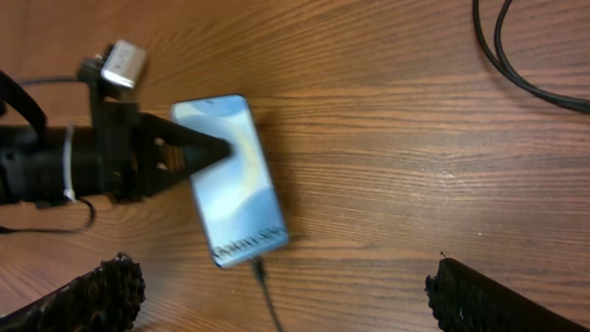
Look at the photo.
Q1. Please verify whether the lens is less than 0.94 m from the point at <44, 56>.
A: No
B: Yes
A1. B

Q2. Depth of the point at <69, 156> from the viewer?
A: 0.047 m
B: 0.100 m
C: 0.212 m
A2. C

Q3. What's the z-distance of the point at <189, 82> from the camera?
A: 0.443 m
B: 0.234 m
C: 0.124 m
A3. A

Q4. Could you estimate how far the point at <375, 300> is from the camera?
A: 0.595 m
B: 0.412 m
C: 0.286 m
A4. C

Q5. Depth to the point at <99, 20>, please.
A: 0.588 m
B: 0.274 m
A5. A

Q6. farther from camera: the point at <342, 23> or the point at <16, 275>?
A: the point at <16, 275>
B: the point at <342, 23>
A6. A

